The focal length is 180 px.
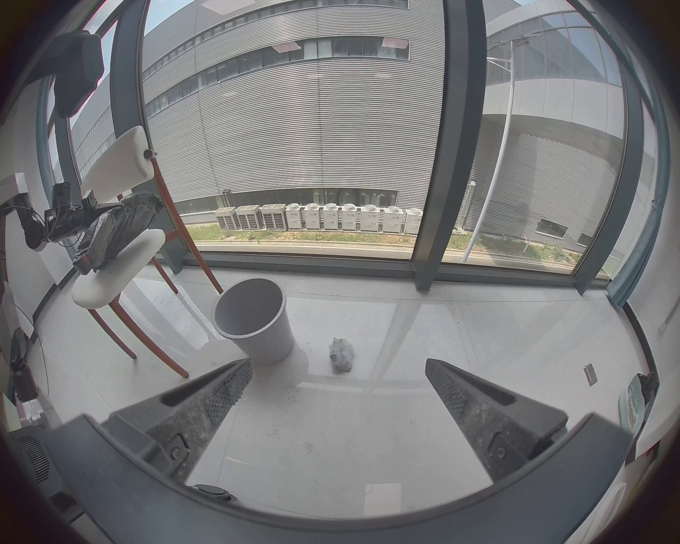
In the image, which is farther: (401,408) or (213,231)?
(213,231)

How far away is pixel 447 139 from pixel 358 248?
1.770 ft

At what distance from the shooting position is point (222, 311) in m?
0.410

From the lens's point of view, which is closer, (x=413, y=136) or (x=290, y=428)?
(x=290, y=428)

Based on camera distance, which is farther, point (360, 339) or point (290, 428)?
point (360, 339)

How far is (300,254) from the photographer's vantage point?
854mm

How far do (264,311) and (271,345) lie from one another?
13.3 centimetres

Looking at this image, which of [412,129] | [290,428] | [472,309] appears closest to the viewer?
[290,428]

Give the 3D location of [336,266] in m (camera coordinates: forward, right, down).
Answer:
(0.785, -0.010, -0.024)

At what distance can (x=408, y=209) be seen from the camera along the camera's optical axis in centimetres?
65.5

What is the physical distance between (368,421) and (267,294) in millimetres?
410

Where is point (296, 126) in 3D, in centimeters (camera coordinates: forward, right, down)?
(49.8, -14.1, -47.9)

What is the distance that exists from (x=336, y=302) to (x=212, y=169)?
0.739 m

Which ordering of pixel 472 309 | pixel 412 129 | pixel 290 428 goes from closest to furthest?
pixel 290 428 → pixel 412 129 → pixel 472 309

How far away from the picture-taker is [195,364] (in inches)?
17.31

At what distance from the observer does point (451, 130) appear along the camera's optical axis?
37.7 cm

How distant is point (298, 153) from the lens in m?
0.562

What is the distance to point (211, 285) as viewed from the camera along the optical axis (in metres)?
0.712

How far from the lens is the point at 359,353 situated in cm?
50.6

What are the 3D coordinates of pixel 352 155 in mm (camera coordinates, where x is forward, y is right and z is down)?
(554, 46, -393)

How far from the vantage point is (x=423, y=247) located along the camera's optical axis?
0.650 metres

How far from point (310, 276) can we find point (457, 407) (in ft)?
2.440

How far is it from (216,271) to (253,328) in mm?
525
